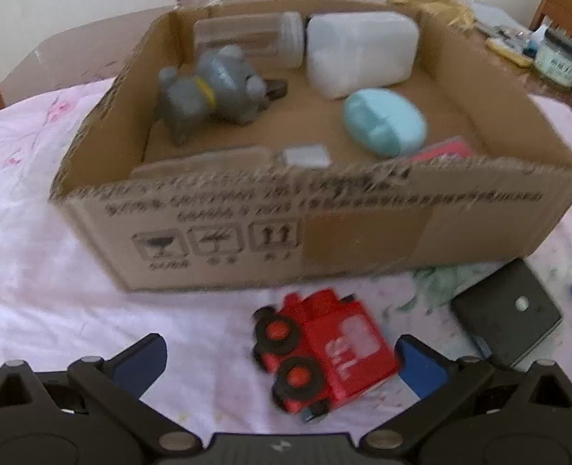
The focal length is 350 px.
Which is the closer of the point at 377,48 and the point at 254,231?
the point at 254,231

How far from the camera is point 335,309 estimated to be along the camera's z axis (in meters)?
0.144

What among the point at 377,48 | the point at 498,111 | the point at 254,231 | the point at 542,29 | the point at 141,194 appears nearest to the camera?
the point at 141,194

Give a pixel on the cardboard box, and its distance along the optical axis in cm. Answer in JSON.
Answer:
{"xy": [331, 229], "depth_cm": 14.3}

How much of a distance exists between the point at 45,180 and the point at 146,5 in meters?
1.096

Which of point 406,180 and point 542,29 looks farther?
point 542,29

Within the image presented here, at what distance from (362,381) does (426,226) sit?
7.2 centimetres

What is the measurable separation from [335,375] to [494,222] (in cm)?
10.5

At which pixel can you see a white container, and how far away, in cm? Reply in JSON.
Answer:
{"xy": [360, 52], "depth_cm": 23.0}

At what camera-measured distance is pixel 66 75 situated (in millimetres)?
347

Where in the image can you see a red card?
(441, 151)

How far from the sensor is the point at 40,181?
22.1 cm

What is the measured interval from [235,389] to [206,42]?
0.261 metres

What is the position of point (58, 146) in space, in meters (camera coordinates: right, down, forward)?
(-0.191, -0.076, 0.247)

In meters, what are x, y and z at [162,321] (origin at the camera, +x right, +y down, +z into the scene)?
(-0.061, 0.044, 0.164)

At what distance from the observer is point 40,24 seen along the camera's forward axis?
2.947 feet

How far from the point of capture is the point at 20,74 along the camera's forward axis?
37.6 cm

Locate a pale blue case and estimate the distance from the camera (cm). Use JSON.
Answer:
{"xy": [384, 123], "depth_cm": 20.2}

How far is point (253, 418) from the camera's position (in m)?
0.138

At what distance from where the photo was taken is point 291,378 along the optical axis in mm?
123

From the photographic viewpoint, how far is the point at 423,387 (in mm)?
105

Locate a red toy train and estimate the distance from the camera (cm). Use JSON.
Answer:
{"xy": [322, 350], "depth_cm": 13.1}
